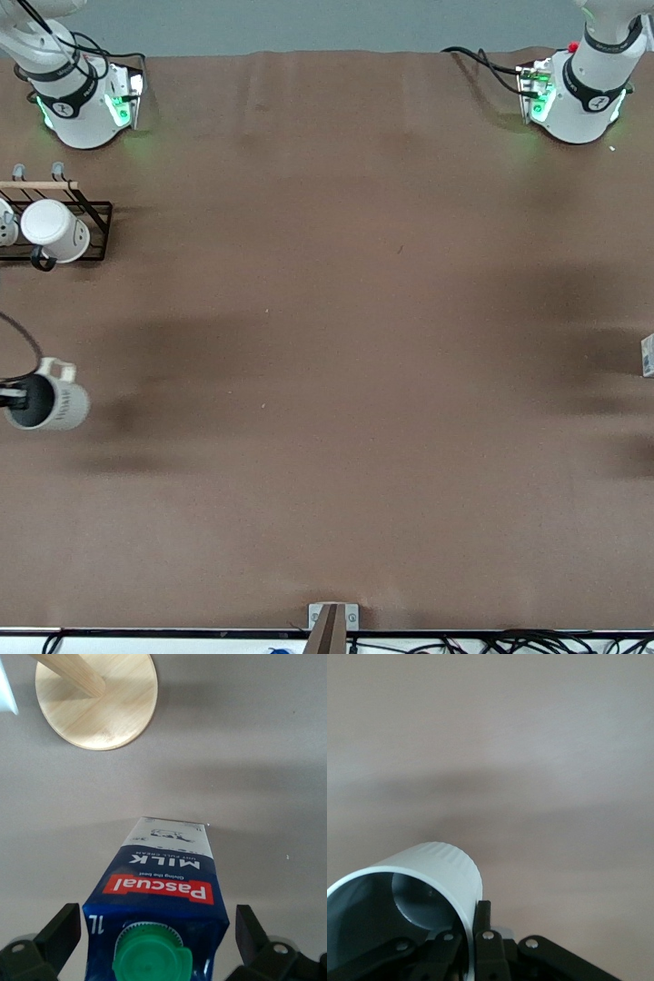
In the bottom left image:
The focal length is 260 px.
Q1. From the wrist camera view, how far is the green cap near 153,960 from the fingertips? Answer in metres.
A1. 0.050 m

